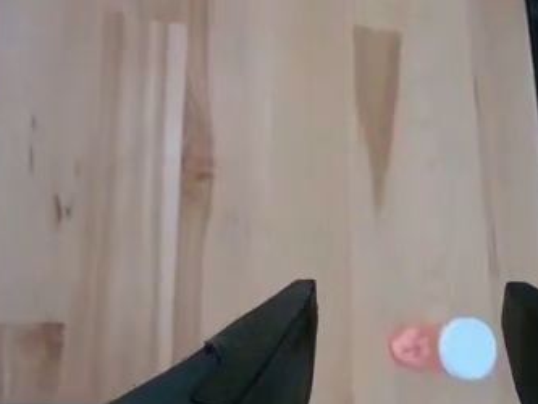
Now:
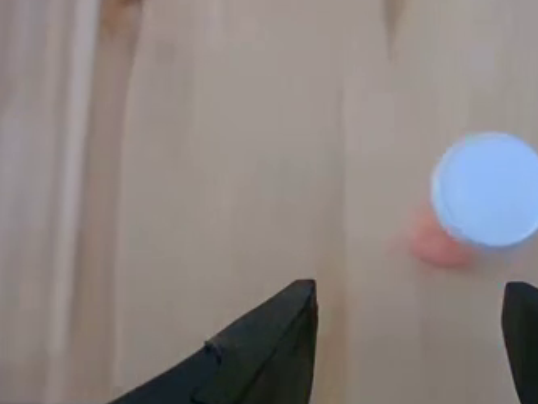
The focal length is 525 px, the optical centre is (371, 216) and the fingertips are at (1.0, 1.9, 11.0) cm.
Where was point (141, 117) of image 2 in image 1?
[215, 267]
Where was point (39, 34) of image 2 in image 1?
[135, 200]
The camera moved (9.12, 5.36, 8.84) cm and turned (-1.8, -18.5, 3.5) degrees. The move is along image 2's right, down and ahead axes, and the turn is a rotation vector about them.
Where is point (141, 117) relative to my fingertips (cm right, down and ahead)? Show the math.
Match in image 1: (215, 267)
Lens distortion: small
Without the rotation = (215, 267) rotated by (1.8, 18.5, -3.5) degrees = (392, 253)
Shift in x = 392 − 141 = 251 px
Pixels from centre = 392 − 371 = 21 px
Depth = (focal length × move right − pixels from centre × move ahead) ÷ shift = (525 × 9.12 − 21 × 8.84) ÷ 251 = (4788 − 185.64) ÷ 251 = 4602.36 ÷ 251 = 18.3 cm
Right of the camera = (x − centre x) × depth ÷ focal length = (141 − 371) × 18.3 ÷ 525 = -8.0 cm
Down from the camera = (y − centre y) × depth ÷ focal length = (117 − 216) × 18.3 ÷ 525 = -3.5 cm
From the fingertips = (right, down, depth) − fingertips = (-8.0, -3.5, 18.3) − (1.0, 1.9, 11.0) = (-9.0, -5.4, 7.3) cm
Would the fingertips close on that exact spot? no
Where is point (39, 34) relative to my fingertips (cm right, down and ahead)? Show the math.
Match in image 1: (135, 200)
Lens distortion: small
Without the rotation = (135, 200) rotated by (1.8, 18.5, -3.5) degrees = (317, 194)
Shift in x = 317 − 39 = 278 px
Pixels from centre = 317 − 371 = -54 px
Depth = (focal length × move right − pixels from centre × move ahead) ÷ shift = (525 × 9.12 − (-54) × 8.84) ÷ 278 = (4788 − (-477.36)) ÷ 278 = 5265.36 ÷ 278 = 18.9 cm
Right of the camera ≈ -12.1 cm
Down from the camera ≈ -6.7 cm
From the fingertips = (right, down, depth) − fingertips = (-12.1, -6.7, 18.9) − (1.0, 1.9, 11.0) = (-13.1, -8.6, 7.9) cm
Would the fingertips close on that exact spot? no
